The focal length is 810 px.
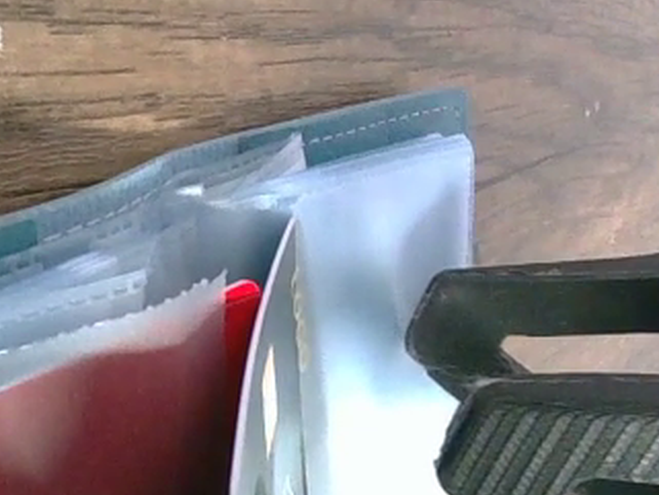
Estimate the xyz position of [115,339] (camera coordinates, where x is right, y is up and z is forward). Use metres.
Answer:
(-0.022, -0.010, 0.082)

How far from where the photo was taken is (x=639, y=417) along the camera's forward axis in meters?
0.090

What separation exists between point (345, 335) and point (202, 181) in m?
0.034

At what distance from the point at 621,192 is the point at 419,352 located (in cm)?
17.3

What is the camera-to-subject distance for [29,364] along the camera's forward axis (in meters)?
0.074

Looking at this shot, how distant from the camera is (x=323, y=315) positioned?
11.5cm

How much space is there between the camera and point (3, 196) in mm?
83

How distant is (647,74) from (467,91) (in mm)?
139

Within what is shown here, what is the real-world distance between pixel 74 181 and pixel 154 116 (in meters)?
0.015

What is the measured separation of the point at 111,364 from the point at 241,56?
50 mm

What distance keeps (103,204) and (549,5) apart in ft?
0.481

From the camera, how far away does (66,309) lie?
78 millimetres

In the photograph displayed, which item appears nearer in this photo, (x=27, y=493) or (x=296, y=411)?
(x=27, y=493)

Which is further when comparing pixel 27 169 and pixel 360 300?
pixel 360 300

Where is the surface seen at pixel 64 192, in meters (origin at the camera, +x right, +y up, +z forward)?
(-0.030, 0.006, 0.089)

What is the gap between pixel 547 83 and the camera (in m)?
0.209

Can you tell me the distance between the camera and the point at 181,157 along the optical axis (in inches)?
4.05

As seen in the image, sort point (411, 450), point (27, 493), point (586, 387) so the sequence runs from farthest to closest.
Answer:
point (411, 450), point (586, 387), point (27, 493)

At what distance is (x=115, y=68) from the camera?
94mm

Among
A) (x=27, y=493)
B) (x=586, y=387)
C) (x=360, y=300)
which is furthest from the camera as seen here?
(x=360, y=300)

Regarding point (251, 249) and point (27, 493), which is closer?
point (27, 493)

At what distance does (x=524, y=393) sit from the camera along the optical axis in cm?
9.6

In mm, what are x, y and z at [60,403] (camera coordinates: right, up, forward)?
(-27, -15, 77)
